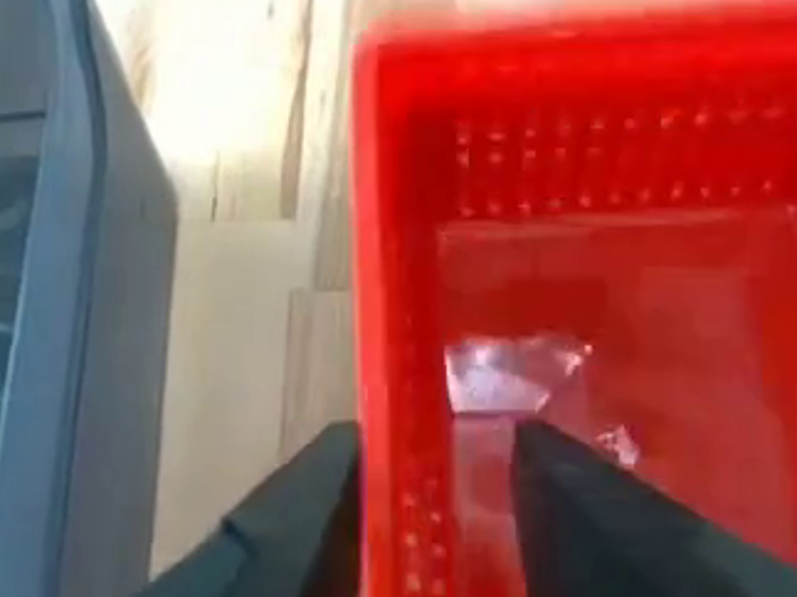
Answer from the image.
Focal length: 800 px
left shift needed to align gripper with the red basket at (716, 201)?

No

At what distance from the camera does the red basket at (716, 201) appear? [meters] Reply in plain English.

That's 0.196 m.

